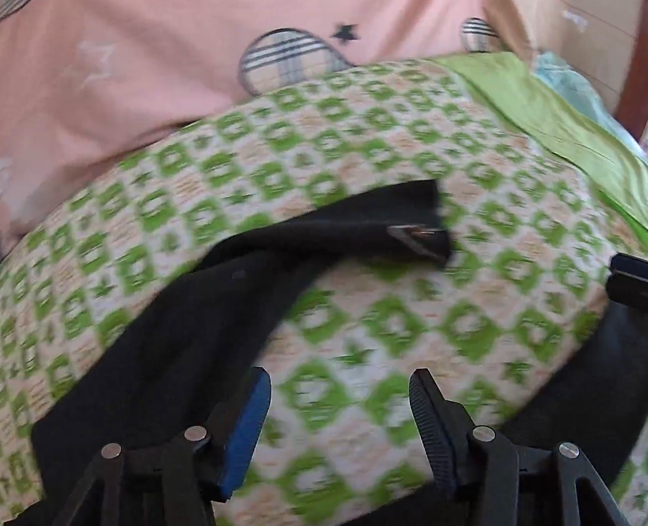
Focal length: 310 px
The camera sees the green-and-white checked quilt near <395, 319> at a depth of 22.8 cm.
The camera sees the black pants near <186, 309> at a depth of 21.3 cm.
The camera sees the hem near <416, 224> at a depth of 23.9 cm.
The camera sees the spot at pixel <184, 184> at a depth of 29.1 cm.
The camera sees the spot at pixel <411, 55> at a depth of 45.0 cm.
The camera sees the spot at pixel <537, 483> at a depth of 5.1 cm.
